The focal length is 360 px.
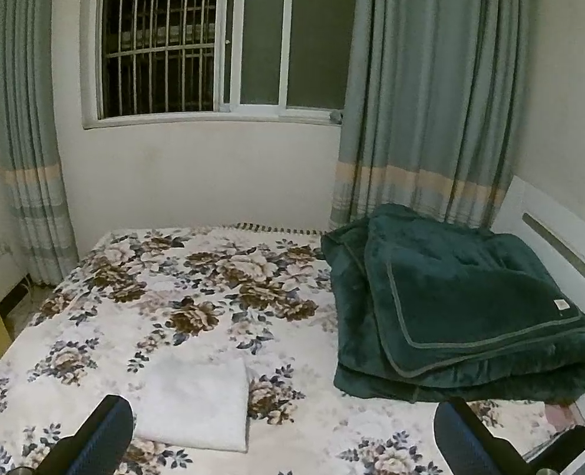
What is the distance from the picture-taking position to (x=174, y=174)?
67.51 inches

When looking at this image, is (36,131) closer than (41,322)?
No

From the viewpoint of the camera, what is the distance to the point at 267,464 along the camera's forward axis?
2.097 ft

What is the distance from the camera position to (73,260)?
73.40 inches

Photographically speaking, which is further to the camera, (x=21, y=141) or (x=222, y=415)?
(x=21, y=141)

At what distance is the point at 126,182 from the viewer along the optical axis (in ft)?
5.69

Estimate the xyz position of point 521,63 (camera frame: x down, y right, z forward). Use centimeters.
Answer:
(-83.7, 102.6, 128.6)

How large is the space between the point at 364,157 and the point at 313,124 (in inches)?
10.86

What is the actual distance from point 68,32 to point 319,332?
6.095 feet

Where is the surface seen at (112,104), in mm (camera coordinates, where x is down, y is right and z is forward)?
(-776, -974, 1763)

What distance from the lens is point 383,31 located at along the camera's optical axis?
131.6cm

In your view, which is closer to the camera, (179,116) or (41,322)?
(41,322)

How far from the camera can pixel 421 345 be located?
2.396ft

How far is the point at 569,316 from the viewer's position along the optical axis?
0.76 metres

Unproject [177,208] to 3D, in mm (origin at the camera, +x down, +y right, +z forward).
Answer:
(-155, -575, 1781)

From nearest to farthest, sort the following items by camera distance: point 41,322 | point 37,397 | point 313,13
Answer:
1. point 37,397
2. point 41,322
3. point 313,13

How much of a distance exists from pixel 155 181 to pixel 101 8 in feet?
3.43

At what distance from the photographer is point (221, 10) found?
1.50 meters

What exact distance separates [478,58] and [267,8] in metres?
0.96

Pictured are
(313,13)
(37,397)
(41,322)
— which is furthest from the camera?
(313,13)

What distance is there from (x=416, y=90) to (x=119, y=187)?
150.0 centimetres

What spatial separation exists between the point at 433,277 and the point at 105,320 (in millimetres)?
950

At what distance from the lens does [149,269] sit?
1271 mm
